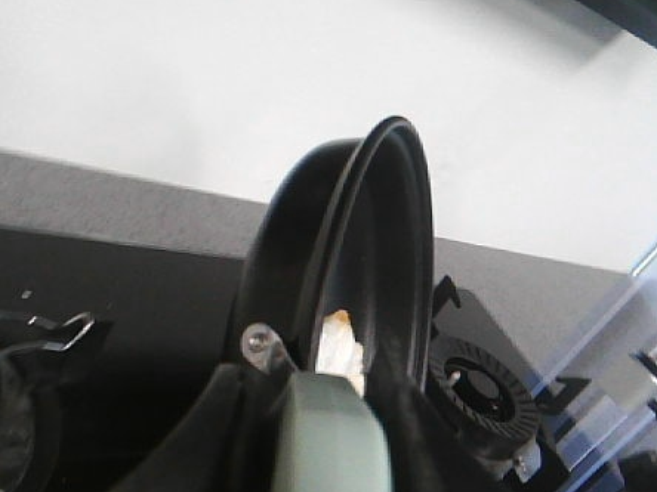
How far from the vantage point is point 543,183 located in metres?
0.885

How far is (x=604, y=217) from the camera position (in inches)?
38.96

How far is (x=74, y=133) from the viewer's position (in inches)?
22.69

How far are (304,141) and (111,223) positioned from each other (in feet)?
0.645

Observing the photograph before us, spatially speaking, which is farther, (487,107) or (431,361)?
(487,107)

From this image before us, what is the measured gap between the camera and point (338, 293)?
25.0 cm

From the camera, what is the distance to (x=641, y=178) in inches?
37.97

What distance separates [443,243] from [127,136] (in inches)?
17.66

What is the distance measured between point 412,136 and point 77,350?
0.273m

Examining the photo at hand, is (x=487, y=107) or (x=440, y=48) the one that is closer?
(x=440, y=48)

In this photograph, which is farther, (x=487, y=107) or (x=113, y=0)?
(x=487, y=107)

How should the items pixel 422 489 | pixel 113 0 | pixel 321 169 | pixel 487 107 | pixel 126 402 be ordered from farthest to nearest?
pixel 487 107
pixel 113 0
pixel 126 402
pixel 321 169
pixel 422 489

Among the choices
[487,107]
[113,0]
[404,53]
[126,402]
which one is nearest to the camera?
[126,402]

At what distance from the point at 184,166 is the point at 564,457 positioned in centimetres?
42.6

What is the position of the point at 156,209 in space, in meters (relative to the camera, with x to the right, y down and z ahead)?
(-0.151, -0.032, 0.639)

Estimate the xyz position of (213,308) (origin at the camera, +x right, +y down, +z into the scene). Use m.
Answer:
(-0.090, 0.049, 0.569)

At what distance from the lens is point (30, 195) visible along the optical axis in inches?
21.91

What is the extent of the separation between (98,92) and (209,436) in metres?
0.516

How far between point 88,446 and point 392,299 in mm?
227

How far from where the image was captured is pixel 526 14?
2.291 ft

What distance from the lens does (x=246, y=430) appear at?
101 mm

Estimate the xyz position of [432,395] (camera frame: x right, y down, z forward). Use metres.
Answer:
(0.083, 0.119, 0.578)

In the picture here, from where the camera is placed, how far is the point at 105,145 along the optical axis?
1.953ft
